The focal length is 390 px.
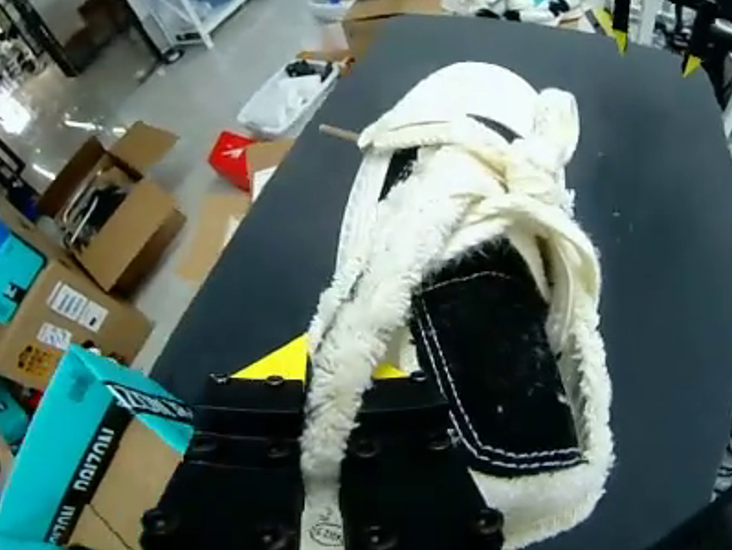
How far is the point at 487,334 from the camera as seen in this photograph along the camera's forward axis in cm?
11.1

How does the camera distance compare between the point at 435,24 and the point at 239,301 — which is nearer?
the point at 239,301

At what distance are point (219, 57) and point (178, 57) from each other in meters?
0.576

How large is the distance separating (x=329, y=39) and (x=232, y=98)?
0.725 meters

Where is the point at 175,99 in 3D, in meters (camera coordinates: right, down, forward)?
(-1.276, -1.141, 2.174)

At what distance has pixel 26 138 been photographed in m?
2.089

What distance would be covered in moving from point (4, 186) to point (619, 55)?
9.508ft

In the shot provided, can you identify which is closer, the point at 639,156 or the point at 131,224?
the point at 639,156

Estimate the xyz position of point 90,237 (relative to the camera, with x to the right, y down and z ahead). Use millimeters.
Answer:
(-1155, -109, 1341)

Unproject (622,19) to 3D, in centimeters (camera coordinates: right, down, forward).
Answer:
(30.4, -26.1, 29.3)

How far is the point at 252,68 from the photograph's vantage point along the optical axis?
2.077 m

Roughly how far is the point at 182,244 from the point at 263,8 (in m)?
2.250

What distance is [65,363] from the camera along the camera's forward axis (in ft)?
1.063

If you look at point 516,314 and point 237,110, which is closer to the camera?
point 516,314

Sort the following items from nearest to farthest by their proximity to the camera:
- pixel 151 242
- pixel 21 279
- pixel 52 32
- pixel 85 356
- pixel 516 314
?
pixel 516 314, pixel 85 356, pixel 21 279, pixel 151 242, pixel 52 32

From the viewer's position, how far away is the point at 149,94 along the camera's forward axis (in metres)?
2.332

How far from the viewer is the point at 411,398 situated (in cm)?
8.7

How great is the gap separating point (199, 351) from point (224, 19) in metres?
3.252

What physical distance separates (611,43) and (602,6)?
1.833 metres

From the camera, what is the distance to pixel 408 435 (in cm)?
8.0

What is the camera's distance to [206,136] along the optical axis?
73.73 inches

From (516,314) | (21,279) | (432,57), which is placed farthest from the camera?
(21,279)

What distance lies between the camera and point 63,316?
1038 millimetres
